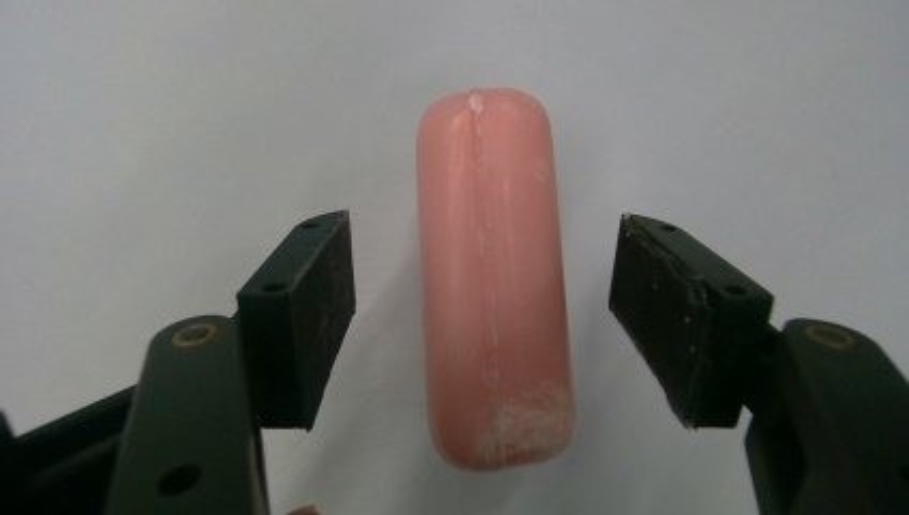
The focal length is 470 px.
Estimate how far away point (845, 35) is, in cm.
16.0
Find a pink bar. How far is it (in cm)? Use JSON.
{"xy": [494, 284], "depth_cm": 9.3}
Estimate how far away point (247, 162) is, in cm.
15.0
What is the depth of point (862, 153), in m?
0.155
